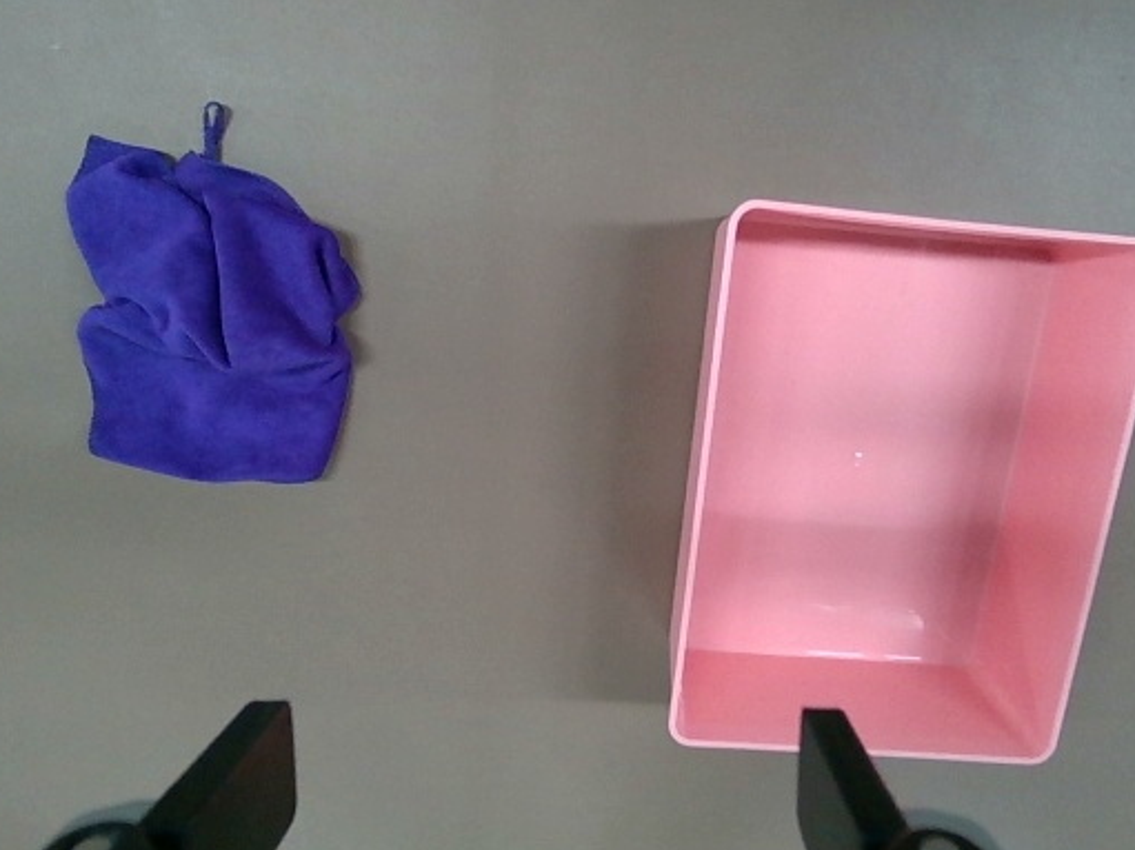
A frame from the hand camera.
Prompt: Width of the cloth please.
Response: 15.8 centimetres

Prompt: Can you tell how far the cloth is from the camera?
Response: 50.4 centimetres

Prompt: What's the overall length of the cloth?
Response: 22.1 centimetres

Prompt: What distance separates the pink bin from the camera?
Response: 49.2 centimetres

